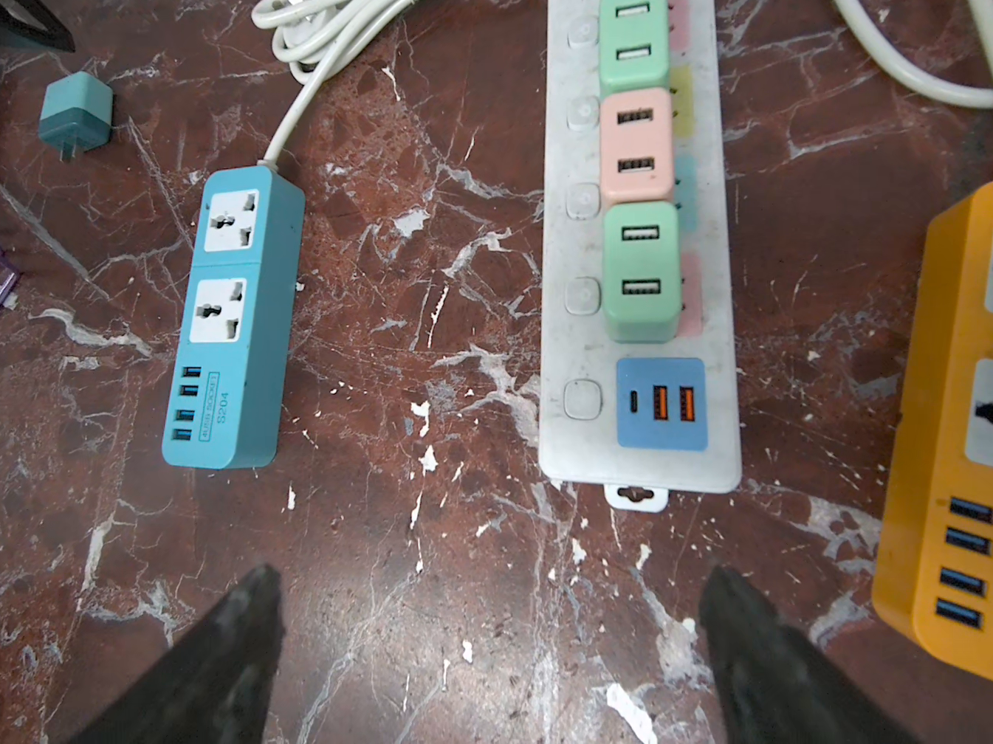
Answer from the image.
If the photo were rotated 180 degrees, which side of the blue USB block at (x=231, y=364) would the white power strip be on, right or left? Left
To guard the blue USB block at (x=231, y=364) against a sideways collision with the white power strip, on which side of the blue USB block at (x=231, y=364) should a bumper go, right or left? Right
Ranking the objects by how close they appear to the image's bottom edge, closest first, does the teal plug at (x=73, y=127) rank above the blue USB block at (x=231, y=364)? No
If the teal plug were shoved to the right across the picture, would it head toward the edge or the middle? The middle
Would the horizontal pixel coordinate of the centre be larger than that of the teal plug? Yes
